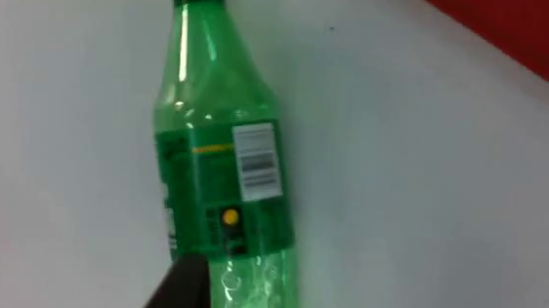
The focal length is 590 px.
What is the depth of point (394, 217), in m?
0.32
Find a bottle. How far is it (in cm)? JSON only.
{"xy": [215, 108], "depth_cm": 27.1}
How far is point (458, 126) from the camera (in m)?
0.31
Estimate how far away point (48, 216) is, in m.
0.33
